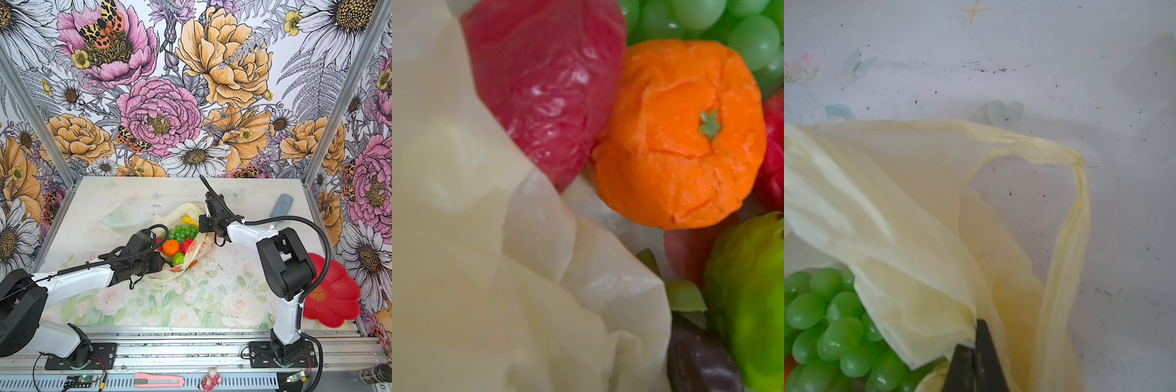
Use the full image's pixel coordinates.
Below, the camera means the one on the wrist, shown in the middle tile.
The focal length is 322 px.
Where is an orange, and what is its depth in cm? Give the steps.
Position in the image: (682, 137)
Opposite edges: (612, 110), (761, 163)
Apparent span = √((761 - 612)² + (163 - 110)²) = 158 px
Real span ≈ 4.9 cm
Distance from the camera = focal length × real span / apparent span = 322 × 4.9 / 158 = 10.0 cm
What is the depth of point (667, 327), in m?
0.084
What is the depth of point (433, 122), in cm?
6.1
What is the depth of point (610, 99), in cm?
9.7
